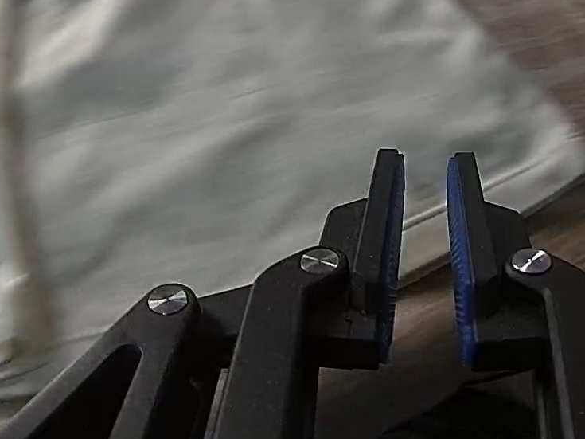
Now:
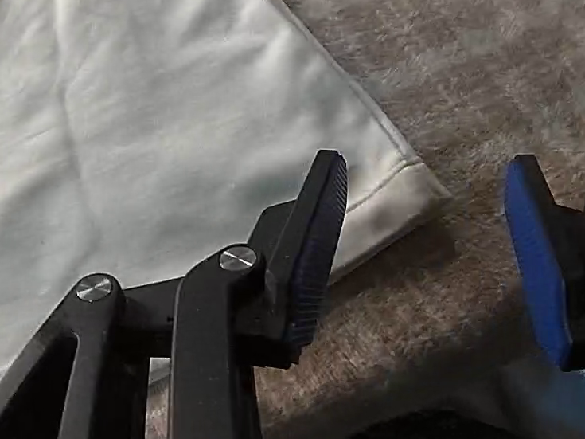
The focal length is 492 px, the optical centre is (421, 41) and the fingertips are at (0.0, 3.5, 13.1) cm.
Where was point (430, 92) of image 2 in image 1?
[578, 88]
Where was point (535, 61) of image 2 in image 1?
out of view
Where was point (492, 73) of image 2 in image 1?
out of view
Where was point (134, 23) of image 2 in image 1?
[333, 10]
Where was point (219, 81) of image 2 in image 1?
[416, 64]
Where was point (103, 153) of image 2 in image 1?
[318, 113]
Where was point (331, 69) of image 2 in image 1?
[510, 62]
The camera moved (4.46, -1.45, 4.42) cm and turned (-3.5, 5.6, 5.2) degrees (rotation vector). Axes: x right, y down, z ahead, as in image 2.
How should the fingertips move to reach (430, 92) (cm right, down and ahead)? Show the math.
In image 1: (578, 88)
Lens distortion: too large to triangulate
Depth by eye: about 16.3 cm
Right of the camera = (x - centre x) * depth / focal length = (430 - 421) * 16.3 / 492 = 0.3 cm
Down from the camera = (y - centre y) * depth / focal length = (92 - 41) * 16.3 / 492 = 1.7 cm
Offset = (right, down, depth) - fingertips = (0.3, 1.7, 16.3) - (0.0, 3.5, 13.1) = (0.3, -1.8, 3.2) cm
Between the fingers? no
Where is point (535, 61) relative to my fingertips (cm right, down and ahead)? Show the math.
In image 1: out of view, so can't triangulate
Depth by eye: about 18.1 cm
Right of the camera = (x - centre x) * depth / focal length = (535 - 421) * 18.1 / 492 = 4.2 cm
Down from the camera = (y - centre y) * depth / focal length = (61 - 41) * 18.1 / 492 = 0.7 cm
Offset = (right, down, depth) - fingertips = (4.2, 0.7, 18.1) - (0.0, 3.5, 13.1) = (4.2, -2.8, 5.0) cm
Between the fingers? no
